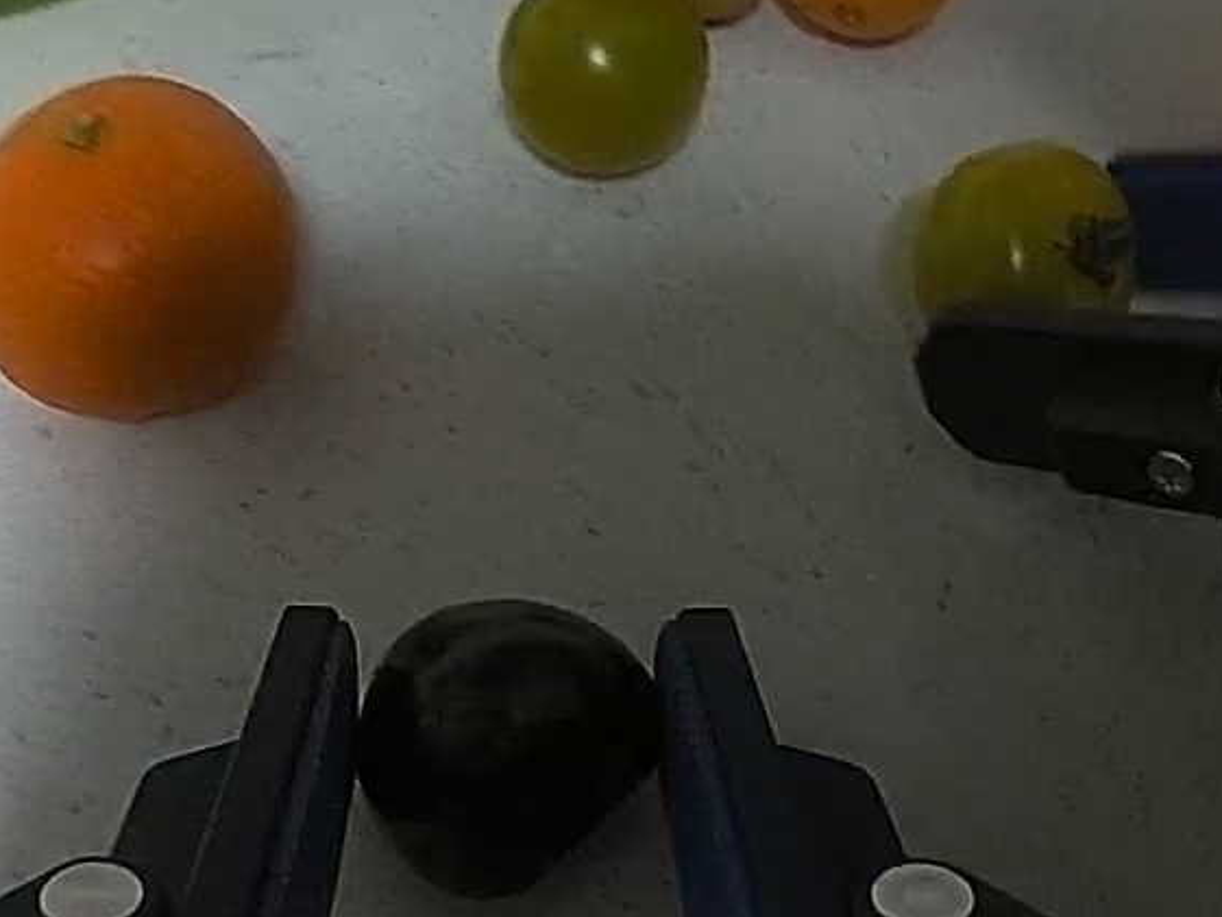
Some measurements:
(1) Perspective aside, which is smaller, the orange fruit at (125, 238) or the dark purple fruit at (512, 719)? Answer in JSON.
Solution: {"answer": "dark purple fruit"}
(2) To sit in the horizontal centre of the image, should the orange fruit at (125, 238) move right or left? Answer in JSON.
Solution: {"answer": "right"}
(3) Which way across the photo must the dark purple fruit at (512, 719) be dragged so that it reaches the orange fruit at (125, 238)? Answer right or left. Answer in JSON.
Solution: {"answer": "left"}
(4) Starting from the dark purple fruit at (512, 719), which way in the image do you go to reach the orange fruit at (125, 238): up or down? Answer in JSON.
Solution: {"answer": "up"}
